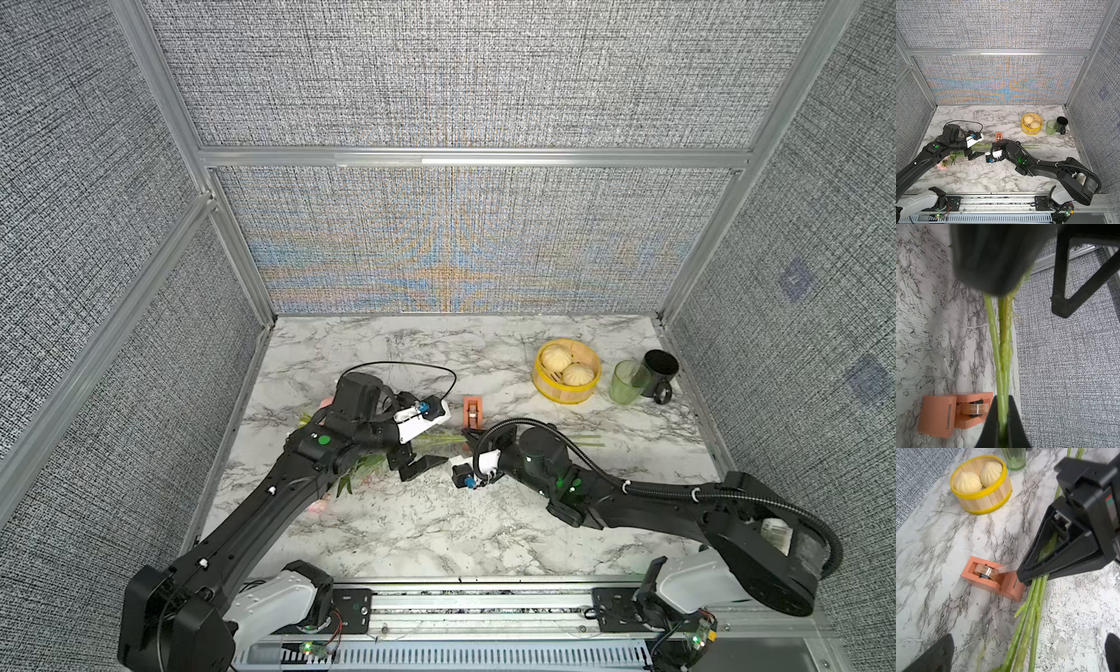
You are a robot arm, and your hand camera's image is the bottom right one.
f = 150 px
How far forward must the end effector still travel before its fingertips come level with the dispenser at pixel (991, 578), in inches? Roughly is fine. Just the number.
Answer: 7
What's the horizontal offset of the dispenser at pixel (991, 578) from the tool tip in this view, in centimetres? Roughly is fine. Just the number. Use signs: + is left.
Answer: 6
